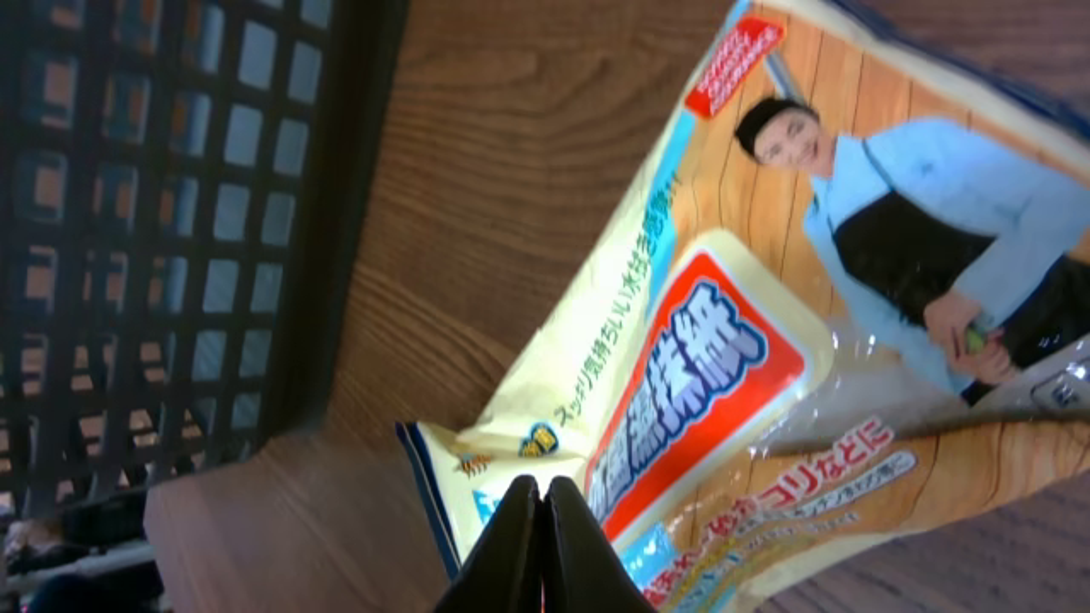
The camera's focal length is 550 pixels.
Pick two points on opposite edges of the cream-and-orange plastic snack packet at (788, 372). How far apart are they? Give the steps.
Actual size ≈ 11.5 cm
Endpoints: (606, 228), (969, 515)
Size in pixels = √((969 − 606)² + (515 − 228)²) = 463 px
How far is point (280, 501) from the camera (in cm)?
38.7
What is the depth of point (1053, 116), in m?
0.11
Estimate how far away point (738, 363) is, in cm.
12.3
